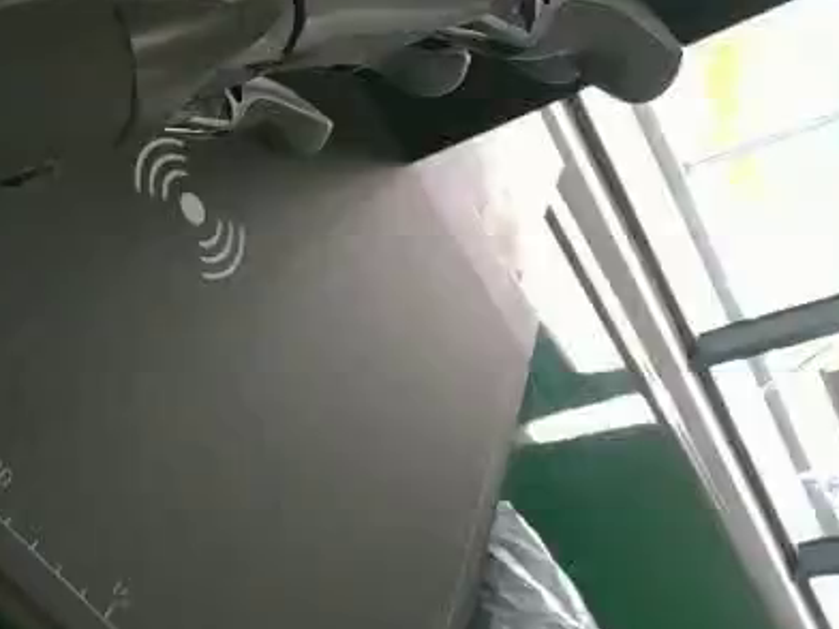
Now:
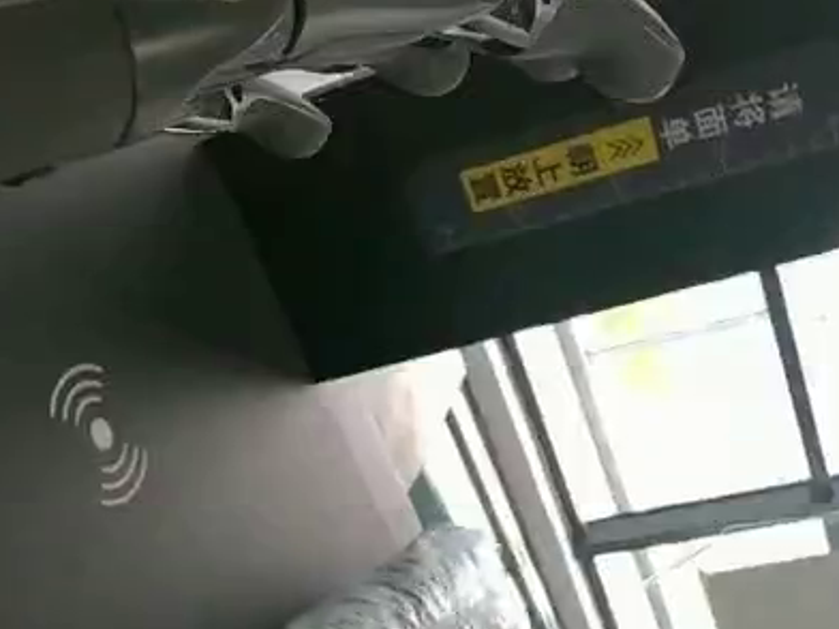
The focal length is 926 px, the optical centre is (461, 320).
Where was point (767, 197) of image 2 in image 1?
out of view
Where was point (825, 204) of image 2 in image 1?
out of view
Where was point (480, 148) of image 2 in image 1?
out of view
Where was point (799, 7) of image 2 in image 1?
out of view
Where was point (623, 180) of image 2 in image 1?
out of view
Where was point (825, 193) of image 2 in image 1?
out of view
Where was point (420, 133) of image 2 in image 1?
out of view
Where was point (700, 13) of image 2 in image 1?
out of view
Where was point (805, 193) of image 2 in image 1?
out of view
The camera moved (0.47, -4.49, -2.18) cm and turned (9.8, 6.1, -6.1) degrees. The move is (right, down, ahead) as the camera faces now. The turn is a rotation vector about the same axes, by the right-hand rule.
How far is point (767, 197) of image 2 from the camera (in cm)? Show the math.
In image 1: out of view, so can't triangulate
Depth by eye ≈ 46.6 cm
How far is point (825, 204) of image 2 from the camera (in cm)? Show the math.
In image 1: out of view, so can't triangulate
Depth by eye ≈ 46.0 cm
